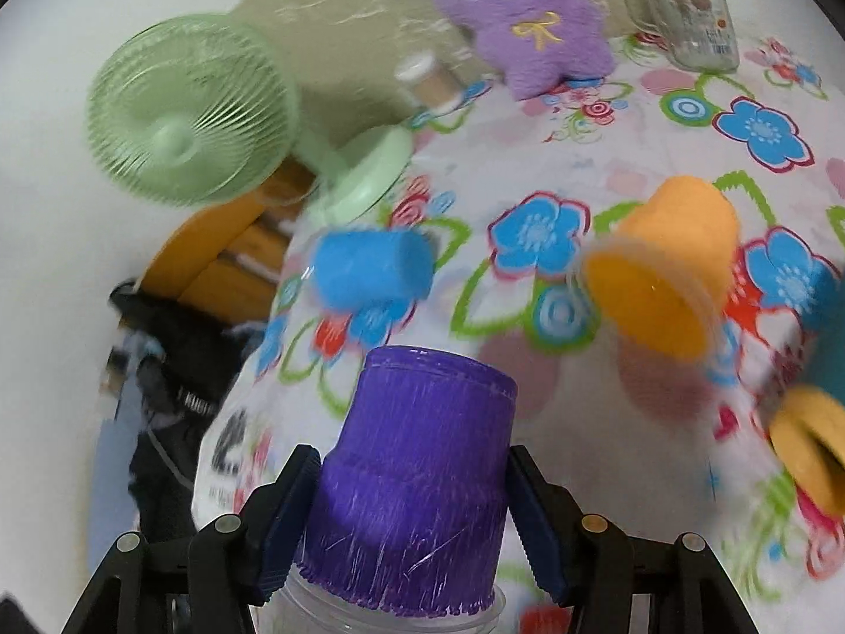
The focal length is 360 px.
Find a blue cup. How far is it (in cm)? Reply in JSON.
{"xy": [359, 267], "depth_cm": 23.7}
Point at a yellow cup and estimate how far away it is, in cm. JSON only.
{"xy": [667, 307], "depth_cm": 13.4}
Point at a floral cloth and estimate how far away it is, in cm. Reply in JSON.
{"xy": [508, 186], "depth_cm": 25.2}
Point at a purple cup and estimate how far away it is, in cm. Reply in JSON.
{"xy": [404, 529], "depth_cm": 8.1}
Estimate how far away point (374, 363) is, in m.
0.109
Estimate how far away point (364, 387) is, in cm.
10.7
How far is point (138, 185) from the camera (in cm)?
26.0
